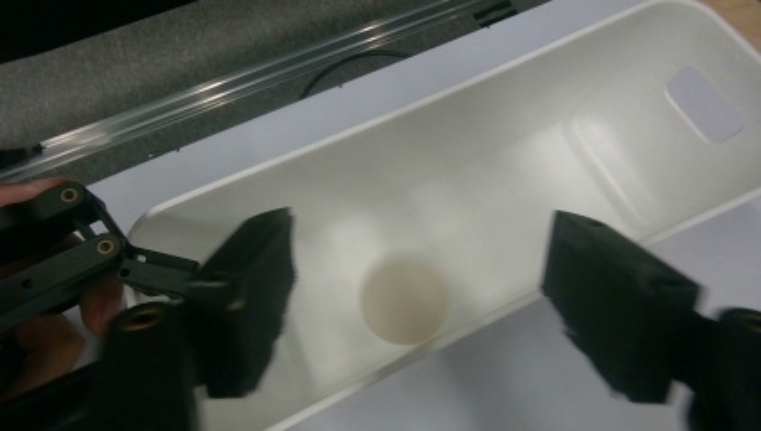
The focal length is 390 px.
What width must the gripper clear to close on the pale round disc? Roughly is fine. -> 5 cm
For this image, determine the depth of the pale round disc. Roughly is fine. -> 23 cm
